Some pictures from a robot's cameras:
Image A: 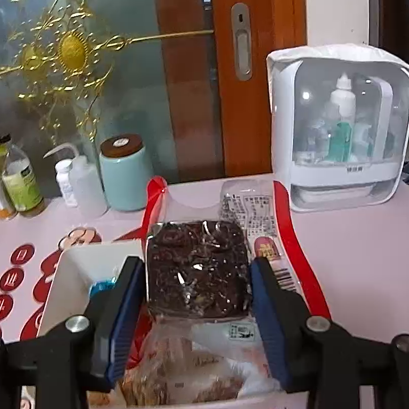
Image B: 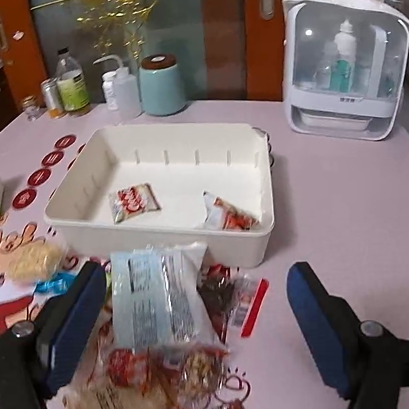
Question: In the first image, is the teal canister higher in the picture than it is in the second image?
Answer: no

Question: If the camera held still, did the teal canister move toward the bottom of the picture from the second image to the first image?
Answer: yes

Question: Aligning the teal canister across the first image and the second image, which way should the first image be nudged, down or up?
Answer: up

